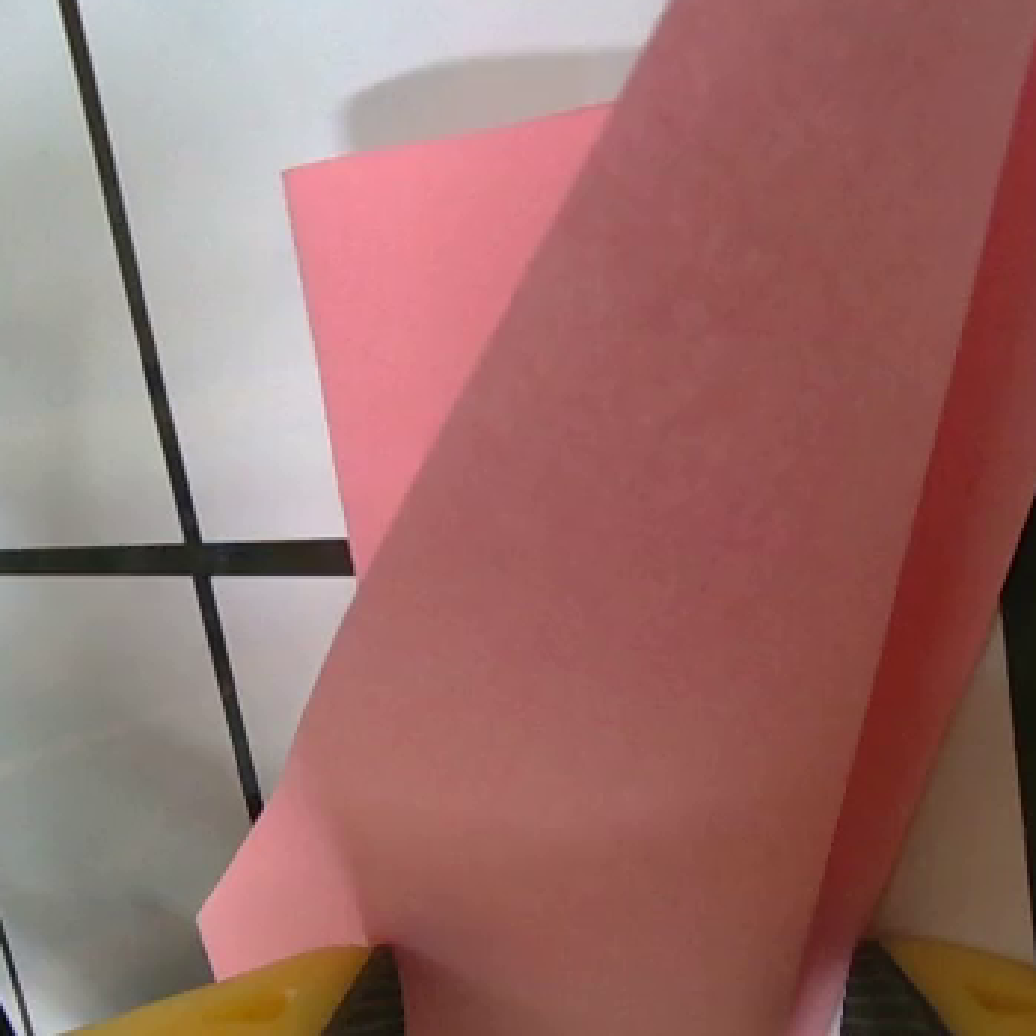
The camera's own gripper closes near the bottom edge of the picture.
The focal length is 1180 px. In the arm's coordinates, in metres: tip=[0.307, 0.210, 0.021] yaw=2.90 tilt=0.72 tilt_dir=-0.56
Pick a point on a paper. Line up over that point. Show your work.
Paper: pixel (696, 526)
Where the gripper would land: (630, 1000)
Error right in the image ~ 0.009 m
Error up in the image ~ 0.040 m
Image right, in the arm's axes = (cos(yaw), sin(yaw)) = (cos(2.90), sin(2.90)) = (-0.971, 0.239)
Image up, in the arm's axes = (-sin(yaw), cos(yaw)) = (-0.239, -0.971)
Move = error right * image right + error up * image up = 0.009 * (-0.971, 0.239) + 0.040 * (-0.239, -0.971) = (-0.018, -0.037) m
New position = tip + move = (0.307, 0.210) + (-0.018, -0.037) = (0.289, 0.173) m
Distance to move = sqrt((-0.018)**2 + (-0.037)**2) = 0.041 m
Already lined up (within 0.02 m)? 0.041 >= 0.02, so no
